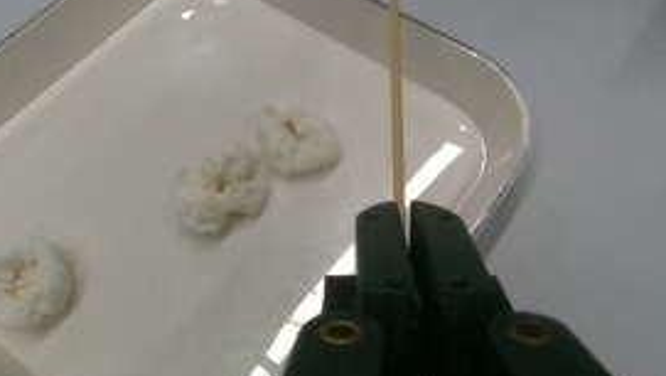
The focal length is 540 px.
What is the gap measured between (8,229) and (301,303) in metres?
0.09

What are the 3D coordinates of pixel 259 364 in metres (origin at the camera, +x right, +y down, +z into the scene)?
(-0.019, 0.045, 0.133)

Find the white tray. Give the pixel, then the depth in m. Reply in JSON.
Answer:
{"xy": [492, 106], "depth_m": 0.157}

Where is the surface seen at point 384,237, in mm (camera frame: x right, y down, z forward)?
(9, 8, 88)

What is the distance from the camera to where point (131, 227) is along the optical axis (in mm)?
154

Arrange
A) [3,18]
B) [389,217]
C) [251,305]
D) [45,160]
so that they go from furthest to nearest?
[3,18] → [45,160] → [251,305] → [389,217]

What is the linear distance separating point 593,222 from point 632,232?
0.036ft

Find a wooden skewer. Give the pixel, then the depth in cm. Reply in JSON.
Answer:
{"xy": [394, 70], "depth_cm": 17.0}

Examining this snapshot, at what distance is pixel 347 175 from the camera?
0.520 ft

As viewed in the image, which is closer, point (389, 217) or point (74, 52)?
point (389, 217)

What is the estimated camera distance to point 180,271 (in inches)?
5.77

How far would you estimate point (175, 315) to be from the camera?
14.1 centimetres

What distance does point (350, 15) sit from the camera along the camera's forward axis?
0.576 ft

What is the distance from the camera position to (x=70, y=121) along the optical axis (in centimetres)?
17.4

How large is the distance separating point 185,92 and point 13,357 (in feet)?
0.30

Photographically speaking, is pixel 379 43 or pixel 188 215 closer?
pixel 188 215

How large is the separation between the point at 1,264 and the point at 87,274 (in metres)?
0.02

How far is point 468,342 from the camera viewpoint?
0.07 m

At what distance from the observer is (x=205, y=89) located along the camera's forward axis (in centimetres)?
17.8
